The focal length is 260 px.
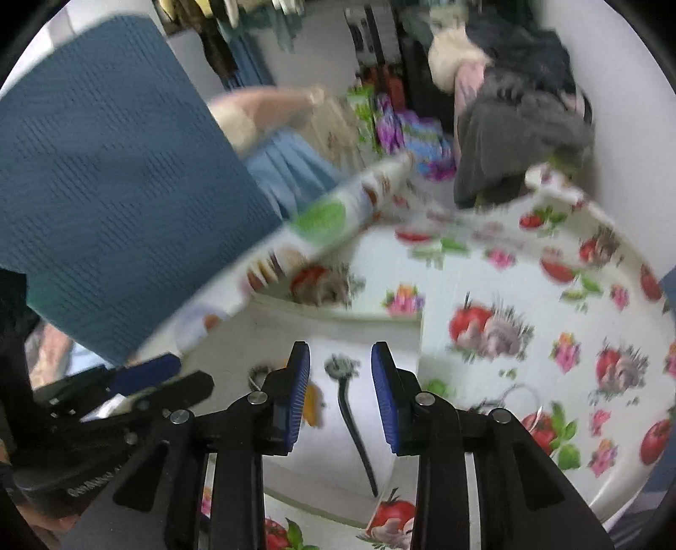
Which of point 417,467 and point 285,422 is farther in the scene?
point 417,467

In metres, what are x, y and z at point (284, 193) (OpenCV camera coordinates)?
(-0.093, -0.164, 0.453)

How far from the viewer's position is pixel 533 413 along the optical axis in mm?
206

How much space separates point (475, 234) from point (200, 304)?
52.6 cm

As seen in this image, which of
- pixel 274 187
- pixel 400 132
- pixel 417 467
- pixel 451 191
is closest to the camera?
pixel 417 467

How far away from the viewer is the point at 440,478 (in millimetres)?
46

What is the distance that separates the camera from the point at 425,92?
1022mm

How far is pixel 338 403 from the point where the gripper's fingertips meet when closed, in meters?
0.180

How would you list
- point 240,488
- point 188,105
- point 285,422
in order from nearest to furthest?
point 240,488
point 285,422
point 188,105

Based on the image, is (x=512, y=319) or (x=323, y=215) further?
(x=323, y=215)

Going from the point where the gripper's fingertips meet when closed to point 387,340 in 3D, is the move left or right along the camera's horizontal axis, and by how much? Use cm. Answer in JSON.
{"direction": "right", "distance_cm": 4.8}

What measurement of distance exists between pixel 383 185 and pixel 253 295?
33.3 cm

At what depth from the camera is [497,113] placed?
0.456 m

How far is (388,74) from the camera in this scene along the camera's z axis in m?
1.068

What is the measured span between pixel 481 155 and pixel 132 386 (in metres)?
0.805

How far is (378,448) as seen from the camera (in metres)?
0.236

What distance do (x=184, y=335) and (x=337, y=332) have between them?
159 millimetres

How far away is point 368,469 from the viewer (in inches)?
8.84

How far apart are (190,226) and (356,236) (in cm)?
25.2

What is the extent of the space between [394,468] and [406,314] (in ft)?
0.615

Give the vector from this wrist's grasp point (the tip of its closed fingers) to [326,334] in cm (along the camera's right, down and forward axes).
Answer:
(-1.1, 2.3, 16.3)

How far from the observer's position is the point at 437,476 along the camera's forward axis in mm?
46

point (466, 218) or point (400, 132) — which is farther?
point (400, 132)

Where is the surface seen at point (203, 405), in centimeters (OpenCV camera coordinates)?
(-16.9, 15.8, 27.7)

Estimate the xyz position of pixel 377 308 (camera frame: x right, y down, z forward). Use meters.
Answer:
(0.054, 0.034, 0.333)

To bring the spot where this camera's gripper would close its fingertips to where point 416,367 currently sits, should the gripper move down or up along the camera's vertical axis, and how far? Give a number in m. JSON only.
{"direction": "down", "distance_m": 0.058}

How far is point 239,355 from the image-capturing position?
1.103 ft
